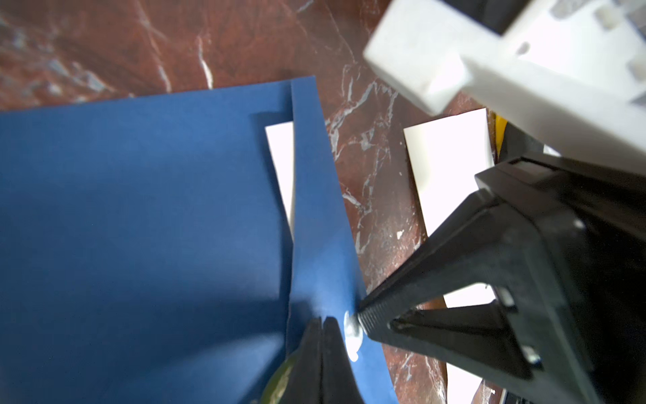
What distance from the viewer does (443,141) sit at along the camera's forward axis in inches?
7.20

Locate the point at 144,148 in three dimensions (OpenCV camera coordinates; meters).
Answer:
(-0.049, -0.014, 0.063)

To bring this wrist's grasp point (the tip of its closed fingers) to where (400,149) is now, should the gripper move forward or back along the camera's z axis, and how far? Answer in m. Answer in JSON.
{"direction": "forward", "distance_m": 0.052}

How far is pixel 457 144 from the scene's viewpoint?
0.199 m

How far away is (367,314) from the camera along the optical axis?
0.357ft

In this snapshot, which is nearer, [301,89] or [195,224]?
[195,224]

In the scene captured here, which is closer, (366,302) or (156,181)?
(156,181)

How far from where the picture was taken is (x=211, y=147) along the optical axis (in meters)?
0.074

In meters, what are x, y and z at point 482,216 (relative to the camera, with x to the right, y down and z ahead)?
(0.060, 0.005, 0.084)

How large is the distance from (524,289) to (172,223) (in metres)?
0.106

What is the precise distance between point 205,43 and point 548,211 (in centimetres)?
11.5

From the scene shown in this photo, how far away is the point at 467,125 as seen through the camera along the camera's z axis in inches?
8.59

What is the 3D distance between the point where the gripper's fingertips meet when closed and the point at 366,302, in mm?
28

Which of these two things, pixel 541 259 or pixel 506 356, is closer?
pixel 541 259

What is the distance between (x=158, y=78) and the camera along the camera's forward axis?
6.5 centimetres

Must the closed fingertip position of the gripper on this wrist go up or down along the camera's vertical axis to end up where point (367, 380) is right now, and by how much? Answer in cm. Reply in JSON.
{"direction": "down", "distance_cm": 4.1}

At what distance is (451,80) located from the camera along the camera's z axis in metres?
0.064

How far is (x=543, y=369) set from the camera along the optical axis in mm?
74

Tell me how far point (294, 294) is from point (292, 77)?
3.32 inches

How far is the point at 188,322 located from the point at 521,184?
125 millimetres

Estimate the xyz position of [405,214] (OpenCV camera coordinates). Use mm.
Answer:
(55, 8, 149)

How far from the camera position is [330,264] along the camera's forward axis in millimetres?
106

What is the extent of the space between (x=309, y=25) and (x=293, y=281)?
104 mm

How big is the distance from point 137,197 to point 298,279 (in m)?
0.061

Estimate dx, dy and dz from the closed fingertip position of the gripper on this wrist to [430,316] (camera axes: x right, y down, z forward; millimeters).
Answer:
(52, 2, 13)
